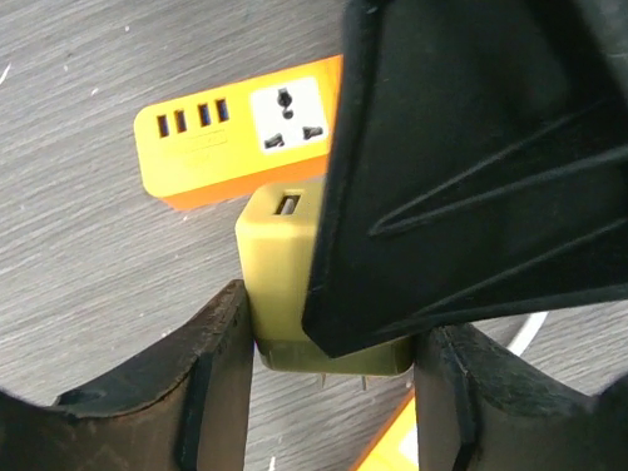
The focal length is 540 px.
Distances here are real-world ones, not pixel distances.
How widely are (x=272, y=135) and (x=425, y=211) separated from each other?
0.183 m

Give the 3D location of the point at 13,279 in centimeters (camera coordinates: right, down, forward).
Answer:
(-16.6, 2.5, 30.5)

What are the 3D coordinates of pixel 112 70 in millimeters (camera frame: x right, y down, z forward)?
(-117, -96, 320)

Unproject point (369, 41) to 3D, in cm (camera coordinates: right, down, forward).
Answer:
(0.8, -2.7, 7.6)

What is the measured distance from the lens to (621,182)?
0.083 meters

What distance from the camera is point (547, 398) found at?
7.2 centimetres

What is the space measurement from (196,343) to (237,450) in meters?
0.034

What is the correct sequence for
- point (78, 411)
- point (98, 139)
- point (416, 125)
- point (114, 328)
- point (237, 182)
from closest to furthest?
point (78, 411) → point (416, 125) → point (237, 182) → point (114, 328) → point (98, 139)

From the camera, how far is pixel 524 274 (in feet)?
0.312

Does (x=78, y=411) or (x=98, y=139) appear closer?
(x=78, y=411)

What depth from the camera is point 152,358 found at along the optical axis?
9.5 centimetres

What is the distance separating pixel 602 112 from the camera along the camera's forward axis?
7.5 cm

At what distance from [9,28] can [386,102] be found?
334 millimetres

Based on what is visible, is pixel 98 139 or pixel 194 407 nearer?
pixel 194 407

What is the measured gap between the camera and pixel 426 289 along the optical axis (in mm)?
104

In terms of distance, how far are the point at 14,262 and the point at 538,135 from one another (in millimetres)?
303

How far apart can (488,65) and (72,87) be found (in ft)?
0.988

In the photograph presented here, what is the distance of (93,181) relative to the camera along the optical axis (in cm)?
30.9

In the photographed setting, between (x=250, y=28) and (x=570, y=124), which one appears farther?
(x=250, y=28)

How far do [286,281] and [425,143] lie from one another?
5.2 centimetres

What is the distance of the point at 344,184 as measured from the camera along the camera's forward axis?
9.4 centimetres

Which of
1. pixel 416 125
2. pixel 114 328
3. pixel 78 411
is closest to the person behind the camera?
pixel 78 411

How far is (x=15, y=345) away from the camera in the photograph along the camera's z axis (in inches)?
11.76
